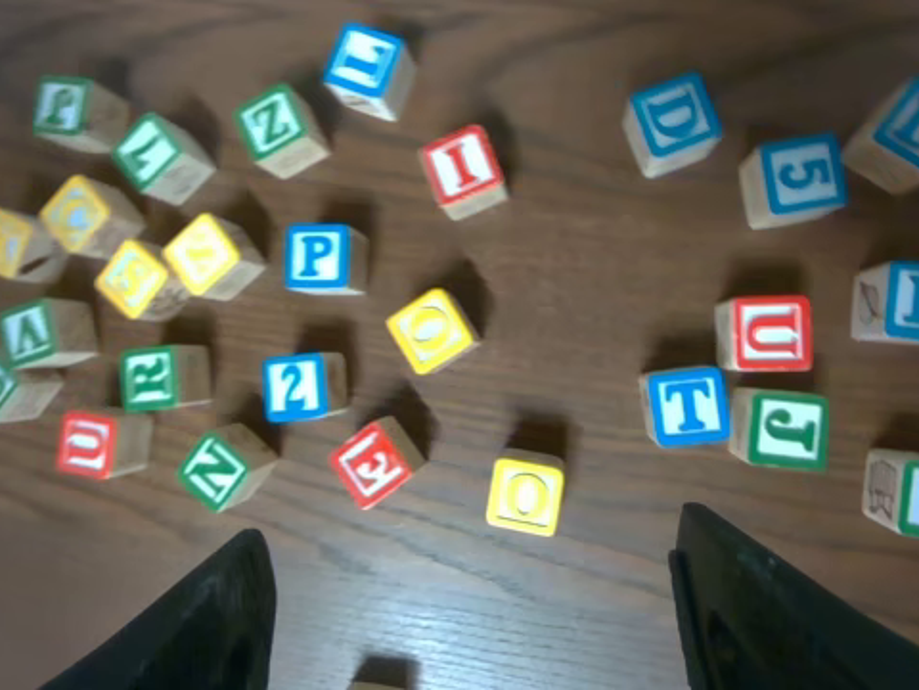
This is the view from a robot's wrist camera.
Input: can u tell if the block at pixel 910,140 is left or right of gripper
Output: Right.
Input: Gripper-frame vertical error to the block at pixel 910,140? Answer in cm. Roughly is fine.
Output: 4 centimeters up.
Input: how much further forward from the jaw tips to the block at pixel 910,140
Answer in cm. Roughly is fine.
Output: About 19 centimeters.
